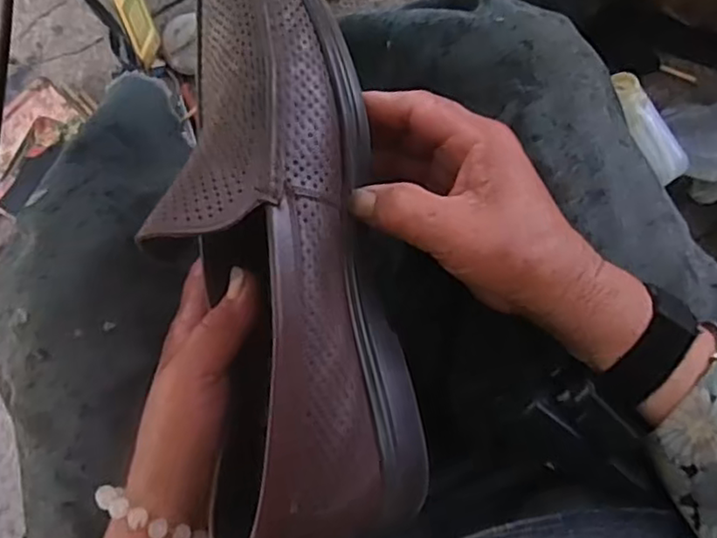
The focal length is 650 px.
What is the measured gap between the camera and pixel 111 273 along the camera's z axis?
1.156 feet

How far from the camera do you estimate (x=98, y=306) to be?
34.8cm

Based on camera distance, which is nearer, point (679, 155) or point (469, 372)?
point (469, 372)

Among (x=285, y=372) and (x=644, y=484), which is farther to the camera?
(x=644, y=484)

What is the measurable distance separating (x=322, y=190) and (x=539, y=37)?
14.9 centimetres

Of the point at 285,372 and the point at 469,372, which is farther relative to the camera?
the point at 469,372

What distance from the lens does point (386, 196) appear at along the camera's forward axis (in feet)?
0.945

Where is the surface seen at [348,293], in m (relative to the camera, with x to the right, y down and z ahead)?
(-0.004, 0.009, 0.306)

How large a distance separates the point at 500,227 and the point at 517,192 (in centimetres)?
1.9

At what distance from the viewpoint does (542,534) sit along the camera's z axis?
0.307m

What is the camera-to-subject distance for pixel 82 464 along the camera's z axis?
34.4 centimetres

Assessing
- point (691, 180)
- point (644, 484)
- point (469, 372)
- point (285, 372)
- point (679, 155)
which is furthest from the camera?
point (691, 180)

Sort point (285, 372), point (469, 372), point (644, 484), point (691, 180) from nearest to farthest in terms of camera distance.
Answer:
point (285, 372) < point (644, 484) < point (469, 372) < point (691, 180)

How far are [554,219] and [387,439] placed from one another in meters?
0.122

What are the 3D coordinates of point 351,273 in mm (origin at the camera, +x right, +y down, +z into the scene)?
(-3, 0, 309)

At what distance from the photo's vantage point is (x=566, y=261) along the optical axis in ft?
0.929

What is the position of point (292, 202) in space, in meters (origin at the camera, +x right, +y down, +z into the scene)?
(-0.028, -0.030, 0.276)

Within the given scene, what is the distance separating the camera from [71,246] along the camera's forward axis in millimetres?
352

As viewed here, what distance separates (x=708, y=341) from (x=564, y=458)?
0.277 ft

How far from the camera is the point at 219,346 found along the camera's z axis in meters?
0.311

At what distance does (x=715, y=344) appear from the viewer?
0.290 m

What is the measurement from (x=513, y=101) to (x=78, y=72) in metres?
0.668

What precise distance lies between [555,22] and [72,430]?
12.99 inches
